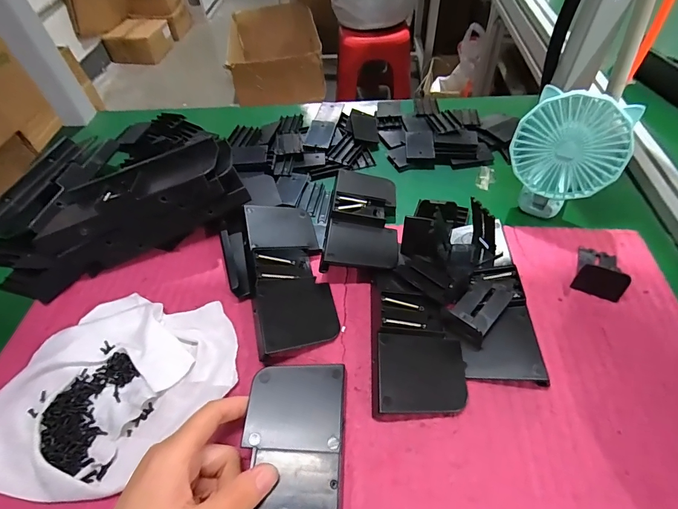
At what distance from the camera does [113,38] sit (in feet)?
6.974

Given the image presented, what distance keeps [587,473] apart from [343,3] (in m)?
1.575

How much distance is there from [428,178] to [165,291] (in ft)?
1.087

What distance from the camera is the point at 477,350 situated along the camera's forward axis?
31.5cm

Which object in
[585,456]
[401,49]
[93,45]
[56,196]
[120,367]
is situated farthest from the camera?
[93,45]

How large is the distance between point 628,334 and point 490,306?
12.2 centimetres

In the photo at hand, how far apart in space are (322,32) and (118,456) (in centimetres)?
263.5

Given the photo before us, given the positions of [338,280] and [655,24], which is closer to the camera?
[338,280]

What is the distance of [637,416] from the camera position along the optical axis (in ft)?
0.930

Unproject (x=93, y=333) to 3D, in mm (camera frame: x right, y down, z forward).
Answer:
(-225, 72, 343)

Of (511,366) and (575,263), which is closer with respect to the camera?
(511,366)

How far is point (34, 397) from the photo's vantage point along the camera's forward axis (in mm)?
310

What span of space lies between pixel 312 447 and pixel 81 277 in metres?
0.299

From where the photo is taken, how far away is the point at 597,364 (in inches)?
12.19

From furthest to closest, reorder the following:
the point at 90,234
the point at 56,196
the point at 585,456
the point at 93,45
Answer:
the point at 93,45 > the point at 56,196 > the point at 90,234 > the point at 585,456

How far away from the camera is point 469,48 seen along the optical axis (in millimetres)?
1554

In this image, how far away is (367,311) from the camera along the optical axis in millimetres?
351

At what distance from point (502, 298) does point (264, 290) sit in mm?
210

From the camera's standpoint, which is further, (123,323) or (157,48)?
(157,48)

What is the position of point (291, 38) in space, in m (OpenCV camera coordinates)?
(-0.217, -0.986, 1.710)

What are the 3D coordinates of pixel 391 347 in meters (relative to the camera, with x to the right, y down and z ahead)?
(0.045, 0.078, 0.316)

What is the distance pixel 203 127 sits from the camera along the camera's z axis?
56.8 cm

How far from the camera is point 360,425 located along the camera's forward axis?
0.292 meters
